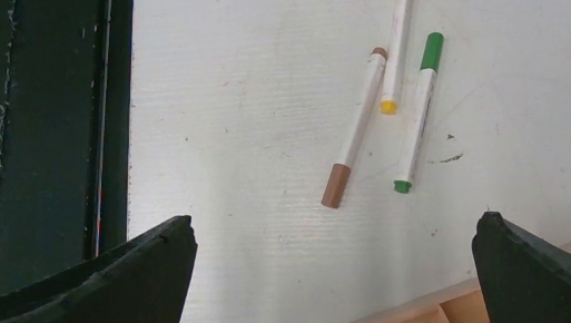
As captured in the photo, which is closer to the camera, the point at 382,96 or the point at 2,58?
the point at 382,96

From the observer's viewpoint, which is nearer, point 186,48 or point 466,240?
point 466,240

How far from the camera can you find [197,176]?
13.80 inches

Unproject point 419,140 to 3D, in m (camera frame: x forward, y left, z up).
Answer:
(0.337, -0.096, 0.015)

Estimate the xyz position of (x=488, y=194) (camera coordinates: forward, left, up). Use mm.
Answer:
(332, -146, -24)

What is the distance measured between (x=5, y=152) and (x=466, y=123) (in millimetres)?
334

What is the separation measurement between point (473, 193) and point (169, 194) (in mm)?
217

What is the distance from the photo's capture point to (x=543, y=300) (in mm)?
95

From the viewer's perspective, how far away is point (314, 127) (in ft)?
1.15

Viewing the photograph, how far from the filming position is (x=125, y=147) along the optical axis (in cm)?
35.9

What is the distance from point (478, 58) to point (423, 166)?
0.10m

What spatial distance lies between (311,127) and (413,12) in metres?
0.12

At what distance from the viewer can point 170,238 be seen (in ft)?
0.43

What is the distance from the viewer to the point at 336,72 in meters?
0.36

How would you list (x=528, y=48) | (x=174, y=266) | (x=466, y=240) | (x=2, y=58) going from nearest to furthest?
(x=174, y=266) → (x=466, y=240) → (x=528, y=48) → (x=2, y=58)

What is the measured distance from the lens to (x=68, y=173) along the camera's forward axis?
35.8 centimetres

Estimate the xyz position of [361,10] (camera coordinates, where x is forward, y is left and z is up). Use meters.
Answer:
(0.367, -0.059, 0.116)

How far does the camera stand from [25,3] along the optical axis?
388 millimetres

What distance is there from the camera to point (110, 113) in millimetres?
366

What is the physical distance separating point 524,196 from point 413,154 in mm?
87

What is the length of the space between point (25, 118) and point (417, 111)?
0.934 feet

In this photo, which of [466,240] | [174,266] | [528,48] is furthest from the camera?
[528,48]

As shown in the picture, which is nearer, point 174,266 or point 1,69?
point 174,266
